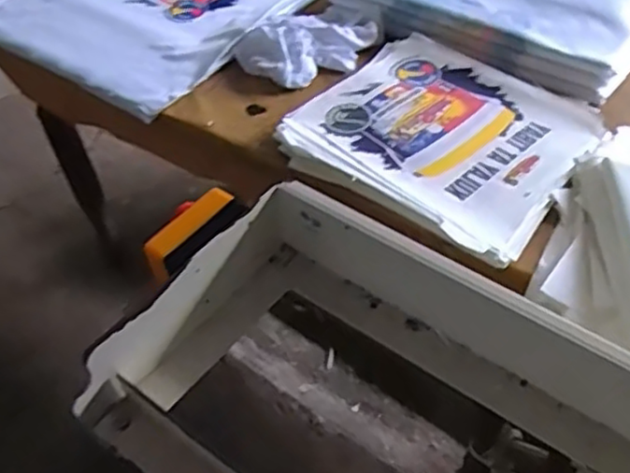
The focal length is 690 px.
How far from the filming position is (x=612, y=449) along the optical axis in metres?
0.640

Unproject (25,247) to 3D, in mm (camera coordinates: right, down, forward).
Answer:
(-748, 25, 1837)

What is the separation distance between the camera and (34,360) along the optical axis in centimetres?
174.7

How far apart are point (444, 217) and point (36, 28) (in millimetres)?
973

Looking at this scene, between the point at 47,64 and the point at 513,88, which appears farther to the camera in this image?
the point at 47,64

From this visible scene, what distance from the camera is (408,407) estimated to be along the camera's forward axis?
5.195 ft

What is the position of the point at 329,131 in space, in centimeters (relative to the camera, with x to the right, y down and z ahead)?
(2.3, -16.3, 105.3)

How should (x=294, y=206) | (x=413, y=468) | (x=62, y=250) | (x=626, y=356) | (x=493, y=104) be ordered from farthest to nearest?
1. (x=62, y=250)
2. (x=413, y=468)
3. (x=493, y=104)
4. (x=294, y=206)
5. (x=626, y=356)

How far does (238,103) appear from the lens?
1.150 meters

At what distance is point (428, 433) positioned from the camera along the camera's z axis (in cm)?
153.2

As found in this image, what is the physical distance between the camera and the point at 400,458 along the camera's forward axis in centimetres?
147.0

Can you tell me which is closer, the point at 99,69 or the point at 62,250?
the point at 99,69

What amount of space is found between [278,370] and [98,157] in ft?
3.506

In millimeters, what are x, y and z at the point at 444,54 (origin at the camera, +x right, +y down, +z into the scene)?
(226, -317, 1174)

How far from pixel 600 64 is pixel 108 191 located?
59.98 inches

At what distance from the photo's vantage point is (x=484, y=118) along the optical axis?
104.9 cm

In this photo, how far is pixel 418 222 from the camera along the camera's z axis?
0.910 m

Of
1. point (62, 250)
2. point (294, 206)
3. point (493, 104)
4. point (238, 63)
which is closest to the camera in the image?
point (294, 206)

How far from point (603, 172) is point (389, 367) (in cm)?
85.0

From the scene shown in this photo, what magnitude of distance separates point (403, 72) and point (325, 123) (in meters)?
0.190

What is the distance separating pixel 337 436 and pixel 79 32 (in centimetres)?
95.7

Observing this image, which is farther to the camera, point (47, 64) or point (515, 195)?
point (47, 64)

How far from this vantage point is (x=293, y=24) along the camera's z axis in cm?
124.1
